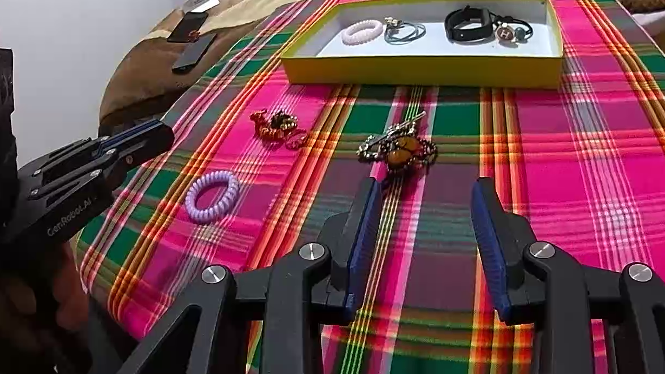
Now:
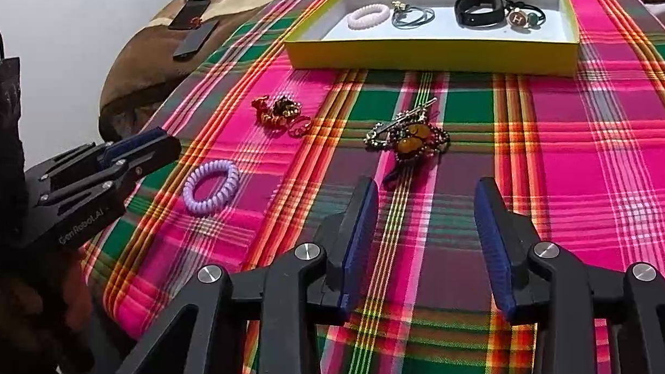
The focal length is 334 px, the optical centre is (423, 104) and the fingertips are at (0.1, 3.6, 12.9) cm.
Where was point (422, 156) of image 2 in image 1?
[411, 167]
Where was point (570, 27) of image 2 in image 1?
[556, 41]
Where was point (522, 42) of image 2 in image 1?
[508, 57]
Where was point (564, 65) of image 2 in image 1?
[549, 78]
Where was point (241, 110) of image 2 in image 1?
[240, 123]
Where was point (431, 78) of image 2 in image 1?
[421, 93]
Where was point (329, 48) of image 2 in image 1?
[323, 64]
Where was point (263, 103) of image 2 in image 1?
[261, 116]
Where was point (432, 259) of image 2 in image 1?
[420, 263]
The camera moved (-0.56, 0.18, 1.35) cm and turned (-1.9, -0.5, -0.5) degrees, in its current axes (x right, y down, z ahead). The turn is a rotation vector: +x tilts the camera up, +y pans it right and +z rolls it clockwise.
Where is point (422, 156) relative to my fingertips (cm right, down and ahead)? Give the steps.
Match in image 1: (411, 167)
Lens distortion: small
With the camera's turn undone = (411, 167) rotated by (1.9, 0.5, 0.5) degrees = (413, 155)
Parallax in x = 413 - 422 = -9 px, too small to triangulate
Depth ≈ 21.9 cm
Right of the camera = (x - centre x) · depth / focal length = (422 - 423) · 21.9 / 334 = -0.1 cm
Down from the camera = (y - centre y) · depth / focal length = (156 - 104) · 21.9 / 334 = 3.4 cm
From the fingertips = (right, down, depth) - fingertips = (-0.1, 3.4, 21.9) - (0.1, 3.6, 12.9) = (-0.2, -0.2, 9.0) cm
Between the fingers? no
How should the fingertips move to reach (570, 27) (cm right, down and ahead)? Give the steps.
Match in image 1: (556, 41)
Lens distortion: too large to triangulate
Depth ≈ 29.1 cm
Right of the camera ≈ 14.0 cm
Down from the camera ≈ -7.3 cm
From the fingertips = (right, down, depth) - fingertips = (14.0, -7.3, 29.1) - (0.1, 3.6, 12.9) = (13.9, -10.9, 16.2) cm
Between the fingers? no
